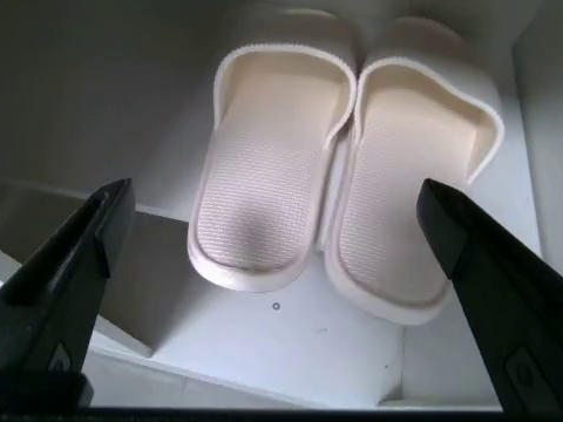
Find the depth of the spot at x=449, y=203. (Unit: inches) 4.4 in
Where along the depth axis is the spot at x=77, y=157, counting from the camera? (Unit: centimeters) 24.4 cm
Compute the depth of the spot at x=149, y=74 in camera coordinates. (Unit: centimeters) 27.6 cm
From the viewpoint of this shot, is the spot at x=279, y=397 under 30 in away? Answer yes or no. yes
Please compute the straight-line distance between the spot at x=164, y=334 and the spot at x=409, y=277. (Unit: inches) 11.6 in
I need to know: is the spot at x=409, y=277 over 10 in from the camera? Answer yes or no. no
